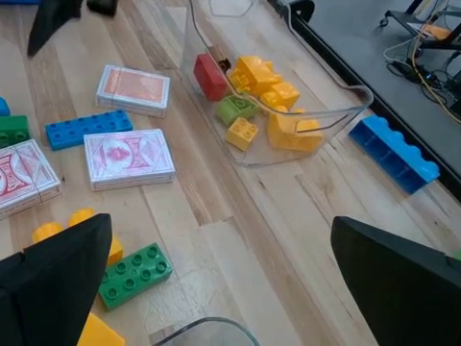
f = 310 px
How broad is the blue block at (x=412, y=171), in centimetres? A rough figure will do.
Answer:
5 centimetres
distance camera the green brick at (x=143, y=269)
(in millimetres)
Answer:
279 millimetres
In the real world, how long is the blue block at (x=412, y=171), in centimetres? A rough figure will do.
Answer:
12 centimetres
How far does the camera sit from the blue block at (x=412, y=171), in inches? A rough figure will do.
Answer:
17 inches
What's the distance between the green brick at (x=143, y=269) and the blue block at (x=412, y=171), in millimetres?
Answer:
397 millimetres
